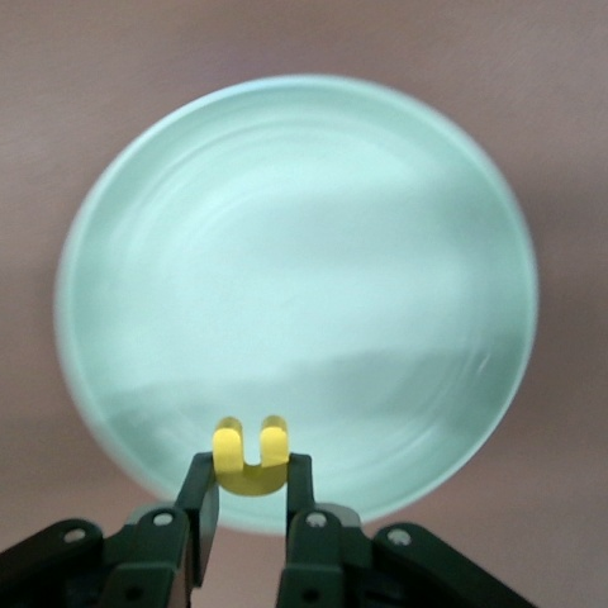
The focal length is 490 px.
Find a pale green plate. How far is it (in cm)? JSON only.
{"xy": [304, 252], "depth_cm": 21.8}
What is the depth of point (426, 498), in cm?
26.0
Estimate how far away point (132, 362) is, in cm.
22.3
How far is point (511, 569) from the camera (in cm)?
27.3
